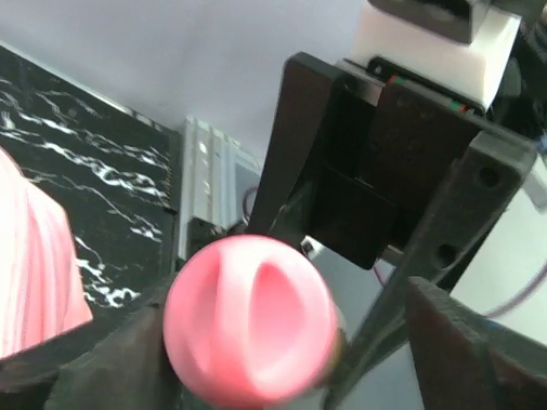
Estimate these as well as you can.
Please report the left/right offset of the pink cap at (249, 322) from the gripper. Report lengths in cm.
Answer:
left 1.0 centimeters
